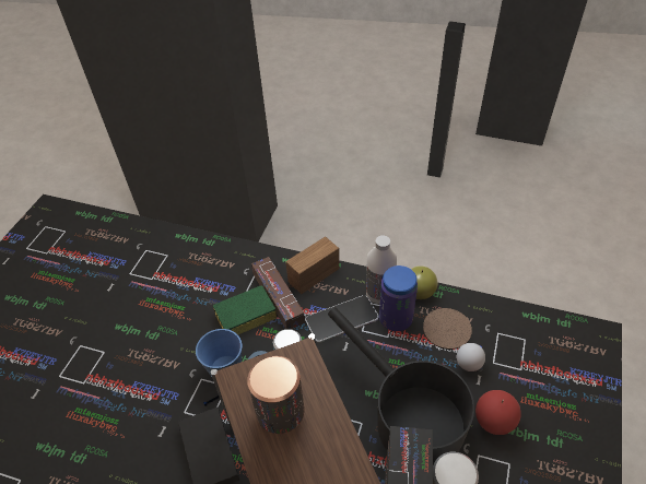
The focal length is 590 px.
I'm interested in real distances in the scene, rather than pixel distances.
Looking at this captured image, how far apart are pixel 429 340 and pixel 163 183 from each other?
1.494 metres

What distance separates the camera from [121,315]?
129.8 cm

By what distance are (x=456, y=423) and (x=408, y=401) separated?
3.89 inches

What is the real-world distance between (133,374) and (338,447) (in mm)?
524

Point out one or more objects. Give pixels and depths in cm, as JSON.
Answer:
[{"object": "phone", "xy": [351, 309], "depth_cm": 127.4}, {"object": "box", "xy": [409, 475], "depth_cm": 85.9}, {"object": "jar", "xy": [398, 297], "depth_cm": 115.1}]

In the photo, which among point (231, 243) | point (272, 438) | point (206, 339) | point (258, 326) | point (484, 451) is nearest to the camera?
point (272, 438)

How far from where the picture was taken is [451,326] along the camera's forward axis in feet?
4.070

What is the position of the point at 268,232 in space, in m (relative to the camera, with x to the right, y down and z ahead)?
(-0.230, -0.041, 2.512)

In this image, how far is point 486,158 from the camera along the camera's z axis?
2784 millimetres

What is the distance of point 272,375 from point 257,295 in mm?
458

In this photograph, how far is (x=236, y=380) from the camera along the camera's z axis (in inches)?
37.37

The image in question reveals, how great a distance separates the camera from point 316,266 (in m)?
1.291

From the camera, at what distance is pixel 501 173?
2713 mm

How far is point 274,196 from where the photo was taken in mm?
2550

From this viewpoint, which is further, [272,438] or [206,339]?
[206,339]

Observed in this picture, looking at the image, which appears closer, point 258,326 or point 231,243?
point 258,326

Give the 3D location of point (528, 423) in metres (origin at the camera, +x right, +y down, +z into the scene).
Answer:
(0.389, 0.343, 1.090)

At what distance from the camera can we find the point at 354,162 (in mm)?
2798
